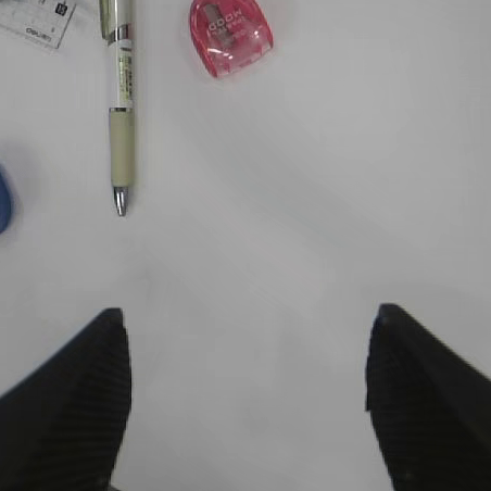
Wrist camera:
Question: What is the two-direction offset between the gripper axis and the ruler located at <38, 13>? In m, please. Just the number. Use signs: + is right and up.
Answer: -0.099, +0.051

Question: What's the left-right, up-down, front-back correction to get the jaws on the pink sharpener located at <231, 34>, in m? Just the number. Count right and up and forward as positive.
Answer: -0.004, +0.043, +0.176

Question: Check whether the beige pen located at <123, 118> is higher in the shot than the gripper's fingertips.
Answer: yes

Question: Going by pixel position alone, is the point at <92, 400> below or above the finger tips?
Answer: below

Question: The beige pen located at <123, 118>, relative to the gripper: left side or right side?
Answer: left

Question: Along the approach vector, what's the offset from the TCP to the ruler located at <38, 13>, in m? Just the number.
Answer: 0.186

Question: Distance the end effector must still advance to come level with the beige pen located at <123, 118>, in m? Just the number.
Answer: 0.167

